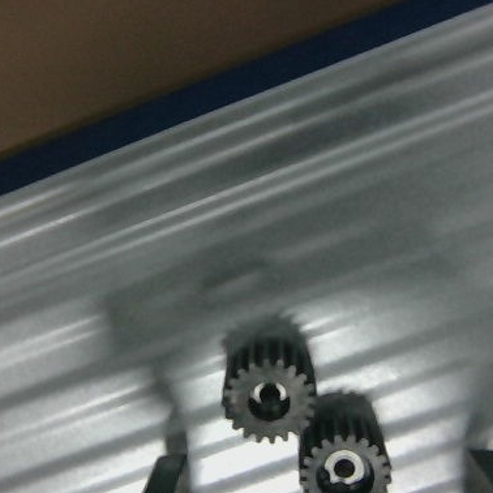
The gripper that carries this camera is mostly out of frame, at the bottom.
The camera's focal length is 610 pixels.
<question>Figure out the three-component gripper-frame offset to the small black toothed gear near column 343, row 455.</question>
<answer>right: 0.1 inches; up: 0.5 inches; back: 0.6 inches</answer>
